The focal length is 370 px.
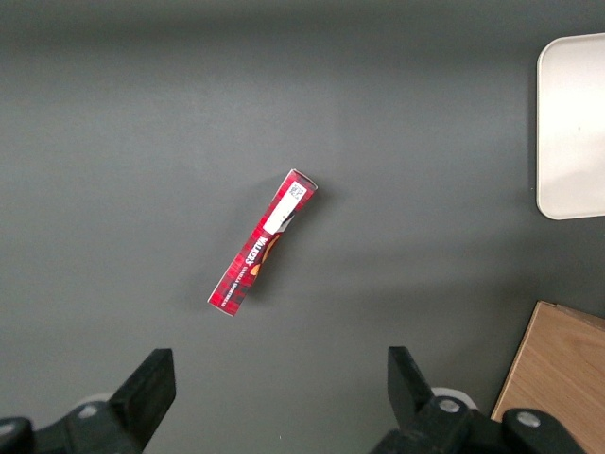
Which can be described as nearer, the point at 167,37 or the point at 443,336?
the point at 167,37

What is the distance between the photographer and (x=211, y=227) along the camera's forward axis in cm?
55.6

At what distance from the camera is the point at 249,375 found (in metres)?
0.595

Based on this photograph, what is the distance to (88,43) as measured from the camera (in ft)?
1.688

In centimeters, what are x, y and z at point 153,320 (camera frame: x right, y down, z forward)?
(-24.0, 13.9, 57.8)

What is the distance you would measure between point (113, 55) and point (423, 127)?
456 mm

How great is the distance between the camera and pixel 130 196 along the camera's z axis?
54.7 centimetres

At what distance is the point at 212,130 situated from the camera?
1.751ft

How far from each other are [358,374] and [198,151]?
1.415ft

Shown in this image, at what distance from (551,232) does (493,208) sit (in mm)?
102

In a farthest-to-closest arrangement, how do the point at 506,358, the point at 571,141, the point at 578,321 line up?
the point at 506,358 → the point at 571,141 → the point at 578,321

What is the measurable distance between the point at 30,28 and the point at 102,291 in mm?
387

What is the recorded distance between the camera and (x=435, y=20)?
51.4 centimetres

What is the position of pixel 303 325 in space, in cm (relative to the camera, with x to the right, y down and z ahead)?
(-0.2, 14.9, 58.3)

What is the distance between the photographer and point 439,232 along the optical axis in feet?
1.838

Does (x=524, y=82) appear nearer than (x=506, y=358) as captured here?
Yes

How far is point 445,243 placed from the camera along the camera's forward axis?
1.847 feet

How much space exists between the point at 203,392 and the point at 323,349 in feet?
0.688

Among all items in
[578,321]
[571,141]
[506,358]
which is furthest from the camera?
[506,358]

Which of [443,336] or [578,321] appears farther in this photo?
[443,336]

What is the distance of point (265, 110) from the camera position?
531mm

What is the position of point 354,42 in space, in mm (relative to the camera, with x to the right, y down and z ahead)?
(69, -269, 517)

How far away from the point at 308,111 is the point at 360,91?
0.263ft
